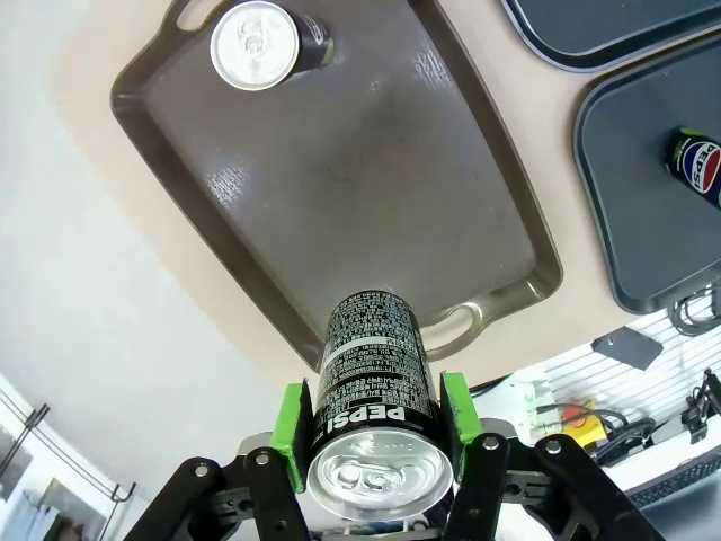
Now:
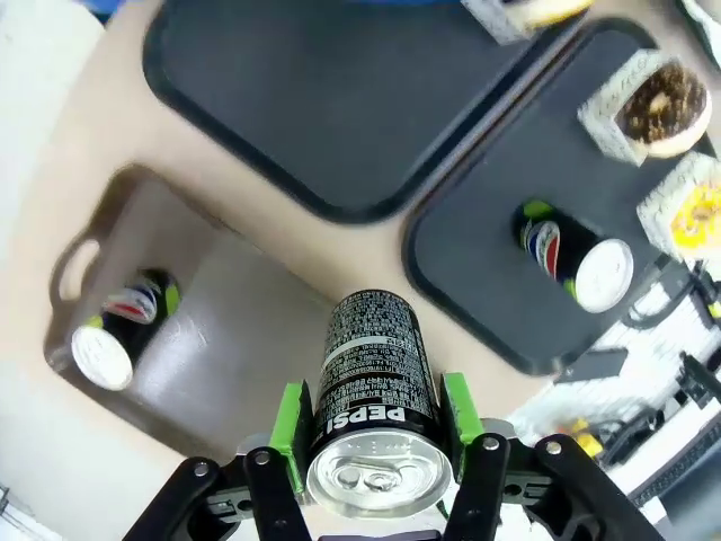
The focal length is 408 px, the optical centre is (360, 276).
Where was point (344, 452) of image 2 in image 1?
moved
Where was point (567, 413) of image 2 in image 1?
[583, 390]
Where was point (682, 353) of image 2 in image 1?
[706, 370]
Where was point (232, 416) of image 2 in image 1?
[304, 230]
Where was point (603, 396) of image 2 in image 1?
[619, 387]
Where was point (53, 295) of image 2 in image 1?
[171, 10]
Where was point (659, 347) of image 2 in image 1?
[684, 361]
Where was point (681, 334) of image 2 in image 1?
[704, 358]
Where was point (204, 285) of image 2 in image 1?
[361, 58]
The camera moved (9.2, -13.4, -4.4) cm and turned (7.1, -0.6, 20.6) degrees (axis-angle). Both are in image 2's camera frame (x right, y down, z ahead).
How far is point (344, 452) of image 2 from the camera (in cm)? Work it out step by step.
In image 1: it moved, so can't triangulate
Depth by eye ≈ 11.5 cm
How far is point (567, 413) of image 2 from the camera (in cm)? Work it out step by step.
In image 1: (583, 390)
Lens distortion: too large to triangulate
Depth by eye ≈ 67.5 cm
